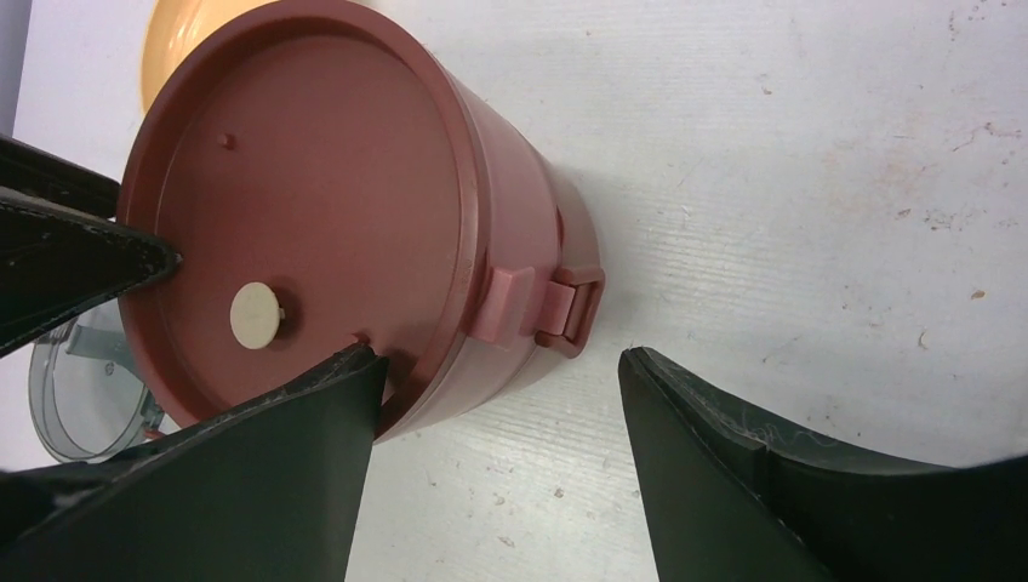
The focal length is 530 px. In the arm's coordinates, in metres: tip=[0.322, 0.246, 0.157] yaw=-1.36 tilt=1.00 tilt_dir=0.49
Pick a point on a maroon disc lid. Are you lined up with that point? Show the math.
Maroon disc lid: pixel (304, 170)
Spot straight below the gripper: (551, 348)
Offset right in the image ≈ -0.064 m
Offset up in the image ≈ 0.058 m
Image right, in the arm's axes = (cos(yaw), sin(yaw)) = (cos(-1.36), sin(-1.36)) = (0.209, -0.978)
Image up, in the arm's axes = (-sin(yaw), cos(yaw)) = (0.978, 0.209)
Move = offset right × image right + offset up × image up = -0.064 × (0.209, -0.978) + 0.058 × (0.978, 0.209) = (0.043, 0.075) m
Goal = tip + move = (0.322, 0.246) + (0.043, 0.075) = (0.365, 0.321) m
Length of the move = √(0.043² + 0.075²) = 0.086 m
Lined up (within 0.02 m)? 0.086 ≥ 0.02, so no
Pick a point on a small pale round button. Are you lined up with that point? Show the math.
Small pale round button: pixel (255, 315)
Spot straight below the gripper: (551, 348)
Offset right in the image ≈ -0.075 m
Offset up in the image ≈ 0.011 m
Image right, in the arm's axes = (cos(yaw), sin(yaw)) = (cos(-1.36), sin(-1.36)) = (0.209, -0.978)
Image up, in the arm's axes = (-sin(yaw), cos(yaw)) = (0.978, 0.209)
Move = offset right × image right + offset up × image up = -0.075 × (0.209, -0.978) + 0.011 × (0.978, 0.209) = (-0.005, 0.076) m
Goal = tip + move = (0.322, 0.246) + (-0.005, 0.076) = (0.317, 0.322) m
Length of the move = √((-0.005)² + 0.076²) = 0.076 m
Lined up (within 0.02 m)? 0.076 ≥ 0.02, so no
